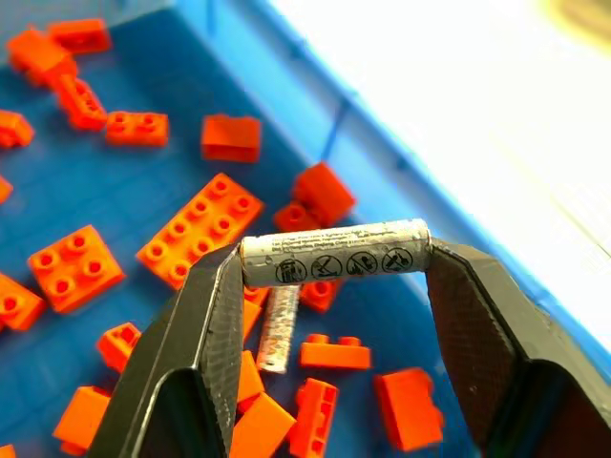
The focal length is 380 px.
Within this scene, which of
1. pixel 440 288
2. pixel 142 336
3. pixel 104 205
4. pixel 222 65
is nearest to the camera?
pixel 142 336

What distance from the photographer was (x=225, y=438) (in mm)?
68

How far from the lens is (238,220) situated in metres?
0.192

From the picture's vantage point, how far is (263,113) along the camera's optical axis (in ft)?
0.741

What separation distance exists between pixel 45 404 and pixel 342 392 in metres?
0.124

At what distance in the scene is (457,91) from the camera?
0.265 meters

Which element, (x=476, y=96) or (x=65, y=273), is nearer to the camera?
(x=65, y=273)

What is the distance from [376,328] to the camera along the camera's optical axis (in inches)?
7.11

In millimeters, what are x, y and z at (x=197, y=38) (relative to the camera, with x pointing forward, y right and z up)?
(244, -68, 125)

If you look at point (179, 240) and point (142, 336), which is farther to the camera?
point (179, 240)

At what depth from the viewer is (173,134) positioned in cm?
21.7

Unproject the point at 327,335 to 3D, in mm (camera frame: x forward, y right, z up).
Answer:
(177, 13, -50)

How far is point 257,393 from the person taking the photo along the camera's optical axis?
154 mm

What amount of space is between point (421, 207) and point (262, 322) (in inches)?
3.54

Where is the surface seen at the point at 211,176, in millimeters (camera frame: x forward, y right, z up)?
(208, -49, 29)

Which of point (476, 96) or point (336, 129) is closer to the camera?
point (336, 129)

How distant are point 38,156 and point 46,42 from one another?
69 mm

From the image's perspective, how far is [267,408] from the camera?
14.9 centimetres

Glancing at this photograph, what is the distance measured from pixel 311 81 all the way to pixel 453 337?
145mm

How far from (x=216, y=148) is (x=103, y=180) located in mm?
62

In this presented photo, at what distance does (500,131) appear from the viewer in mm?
255

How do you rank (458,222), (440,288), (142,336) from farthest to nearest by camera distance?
1. (458,222)
2. (440,288)
3. (142,336)

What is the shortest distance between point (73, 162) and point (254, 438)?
0.550ft
